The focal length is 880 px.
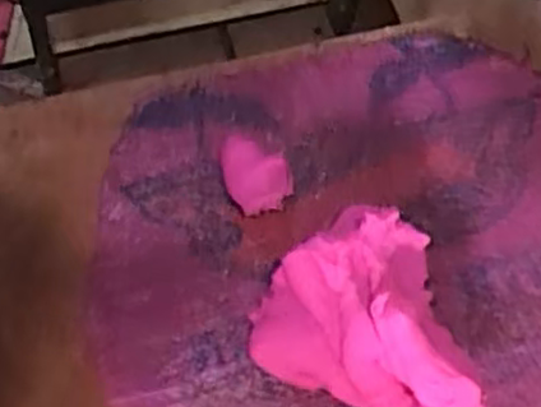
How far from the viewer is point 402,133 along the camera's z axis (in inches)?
22.51

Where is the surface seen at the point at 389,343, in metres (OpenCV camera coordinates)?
(0.061, 0.072, 0.456)

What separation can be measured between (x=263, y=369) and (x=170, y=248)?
0.100 meters

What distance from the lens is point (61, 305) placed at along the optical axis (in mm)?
502

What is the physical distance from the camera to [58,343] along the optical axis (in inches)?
19.35

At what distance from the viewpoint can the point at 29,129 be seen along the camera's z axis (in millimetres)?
549

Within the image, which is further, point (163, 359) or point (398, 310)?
point (163, 359)

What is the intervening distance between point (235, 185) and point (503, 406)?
19.6 centimetres

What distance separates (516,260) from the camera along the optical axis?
539mm

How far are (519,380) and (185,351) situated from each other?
0.190 m

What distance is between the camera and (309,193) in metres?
0.552

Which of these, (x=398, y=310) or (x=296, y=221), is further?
(x=296, y=221)

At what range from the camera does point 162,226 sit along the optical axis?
534mm

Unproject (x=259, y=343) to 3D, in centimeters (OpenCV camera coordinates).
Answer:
(-0.6, 7.4, 46.9)

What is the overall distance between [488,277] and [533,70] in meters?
0.158

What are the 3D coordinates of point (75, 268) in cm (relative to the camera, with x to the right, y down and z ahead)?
(-11.3, 3.8, 51.1)

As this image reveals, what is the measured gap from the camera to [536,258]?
21.34 inches

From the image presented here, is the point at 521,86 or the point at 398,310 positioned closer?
the point at 398,310

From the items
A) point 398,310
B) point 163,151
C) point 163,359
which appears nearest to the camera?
point 398,310

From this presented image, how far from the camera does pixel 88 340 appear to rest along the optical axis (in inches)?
19.48

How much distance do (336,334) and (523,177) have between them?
0.602 feet

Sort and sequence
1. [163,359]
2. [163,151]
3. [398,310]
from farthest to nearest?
[163,151] > [163,359] > [398,310]

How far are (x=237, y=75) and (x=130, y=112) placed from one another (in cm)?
7.9
